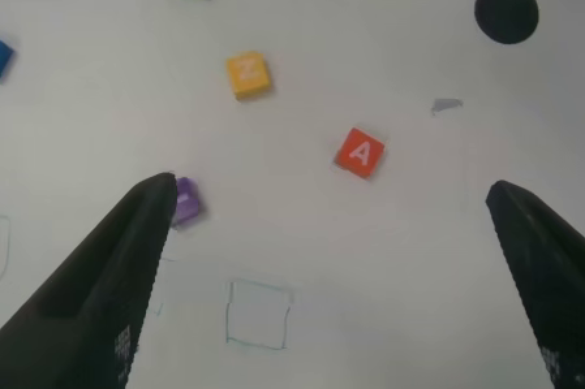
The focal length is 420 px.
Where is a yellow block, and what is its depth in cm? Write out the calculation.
Pixel: (248, 74)
Opposite edges: (241, 54), (255, 94)
Apparent size = √((255 − 241)² + (94 − 54)²) = 42 px
Physical size ≈ 3.3 cm
Distance from the camera = focal length × physical size ÷ apparent size = 420 × 3.3 ÷ 42 = 33.0 cm
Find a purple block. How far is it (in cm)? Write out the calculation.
Pixel: (188, 210)
Opposite edges: (186, 221), (191, 181)
Apparent size = √((191 − 186)² + (221 − 181)²) = 40 px
Physical size ≈ 3.1 cm
Distance from the camera = focal length × physical size ÷ apparent size = 420 × 3.1 ÷ 40 = 32.5 cm
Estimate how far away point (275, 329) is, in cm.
33.4
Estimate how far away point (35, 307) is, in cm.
7.6
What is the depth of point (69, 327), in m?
0.073
